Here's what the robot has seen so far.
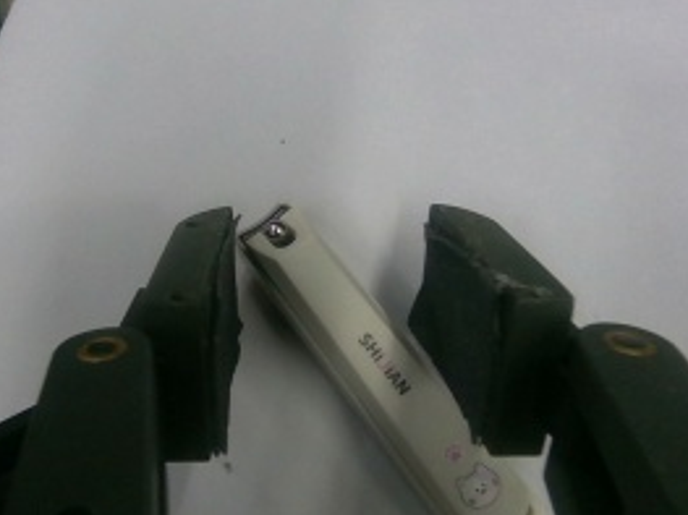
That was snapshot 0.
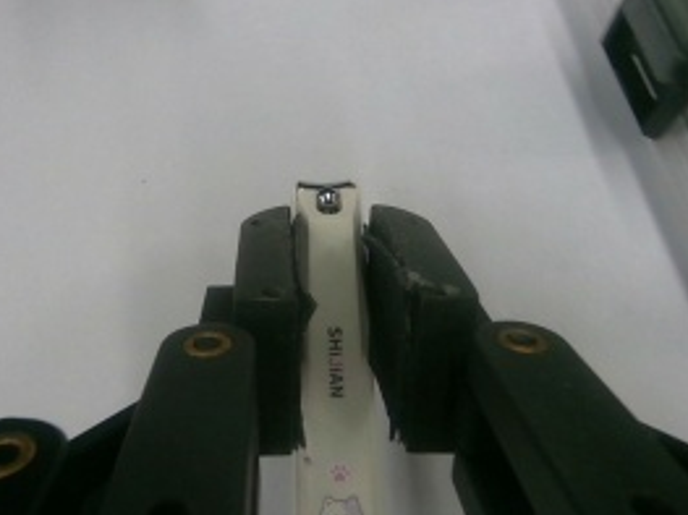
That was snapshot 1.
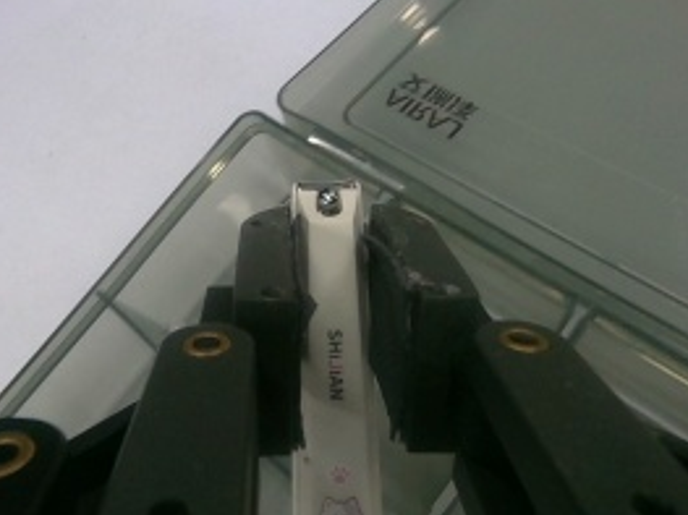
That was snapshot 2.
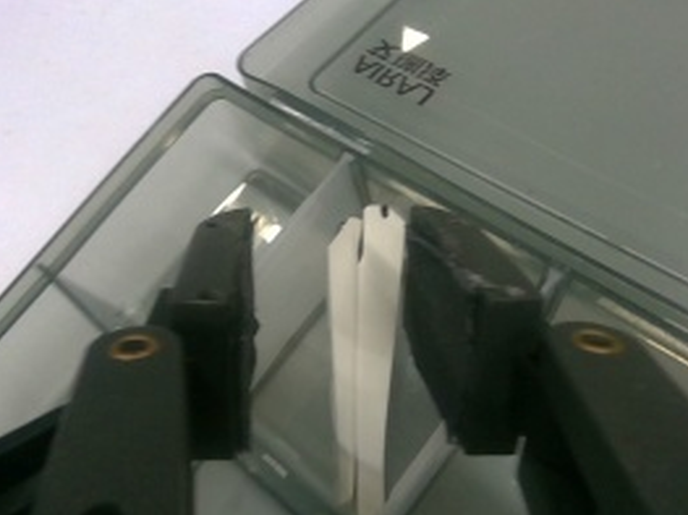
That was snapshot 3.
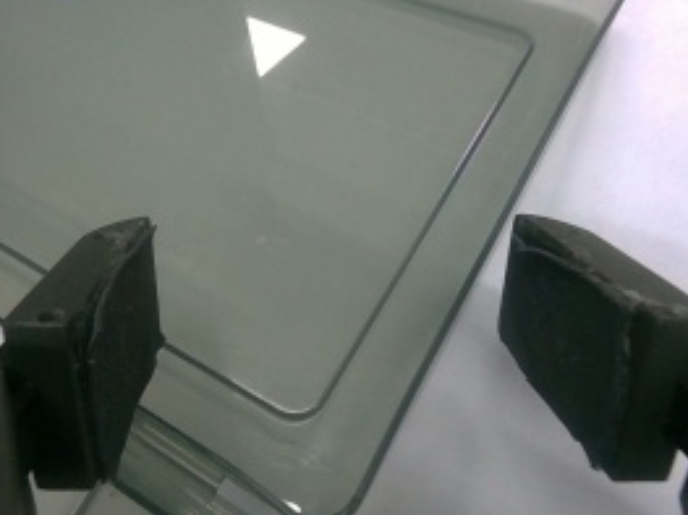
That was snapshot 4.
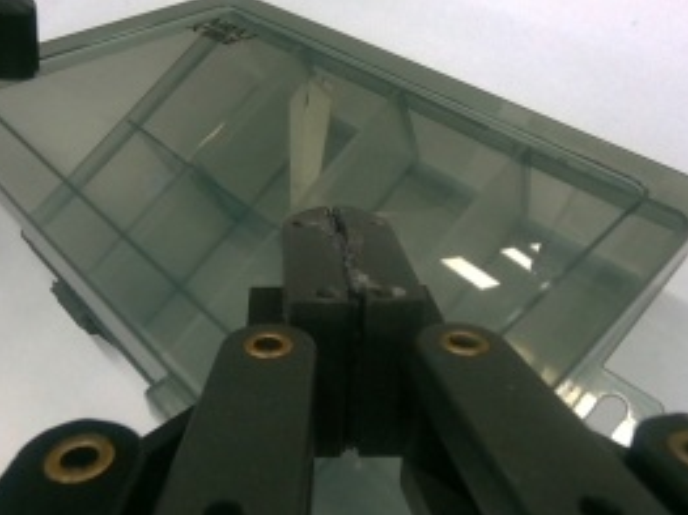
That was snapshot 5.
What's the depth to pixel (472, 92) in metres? 0.201 meters
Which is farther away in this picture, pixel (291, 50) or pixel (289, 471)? Pixel (291, 50)
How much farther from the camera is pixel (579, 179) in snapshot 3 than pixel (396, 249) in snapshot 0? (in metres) 0.046 meters
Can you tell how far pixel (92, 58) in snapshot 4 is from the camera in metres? 0.159 meters
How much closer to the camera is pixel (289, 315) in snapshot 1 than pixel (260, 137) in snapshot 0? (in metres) 0.038 meters
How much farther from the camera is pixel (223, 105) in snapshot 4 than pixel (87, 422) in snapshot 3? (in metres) 0.087 meters
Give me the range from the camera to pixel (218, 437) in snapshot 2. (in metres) 0.057 meters
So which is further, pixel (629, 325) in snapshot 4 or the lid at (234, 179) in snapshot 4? The lid at (234, 179) in snapshot 4
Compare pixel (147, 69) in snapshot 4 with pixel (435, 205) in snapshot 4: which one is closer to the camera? Pixel (435, 205) in snapshot 4
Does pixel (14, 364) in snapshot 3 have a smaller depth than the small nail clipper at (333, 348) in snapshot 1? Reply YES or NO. NO
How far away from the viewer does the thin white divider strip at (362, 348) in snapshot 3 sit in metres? 0.123 meters
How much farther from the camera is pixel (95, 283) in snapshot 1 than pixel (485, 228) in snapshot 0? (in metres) 0.061 meters
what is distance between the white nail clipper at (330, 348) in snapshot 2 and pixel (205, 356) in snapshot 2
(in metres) 0.033 meters
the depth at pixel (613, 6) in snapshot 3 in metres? 0.177 meters
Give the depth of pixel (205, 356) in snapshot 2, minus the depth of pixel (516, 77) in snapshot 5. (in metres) -0.169 meters
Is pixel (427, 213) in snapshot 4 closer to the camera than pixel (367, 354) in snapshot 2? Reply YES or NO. NO
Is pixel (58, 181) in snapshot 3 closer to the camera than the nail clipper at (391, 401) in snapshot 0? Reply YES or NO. NO
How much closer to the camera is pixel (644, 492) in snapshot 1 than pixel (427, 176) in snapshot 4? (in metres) 0.081 meters
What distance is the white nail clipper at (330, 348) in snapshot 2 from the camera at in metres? 0.100 meters
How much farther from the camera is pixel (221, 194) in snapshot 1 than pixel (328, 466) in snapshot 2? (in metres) 0.057 meters
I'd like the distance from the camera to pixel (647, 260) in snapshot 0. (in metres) 0.114 meters
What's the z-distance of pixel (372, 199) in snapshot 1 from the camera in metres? 0.143 meters
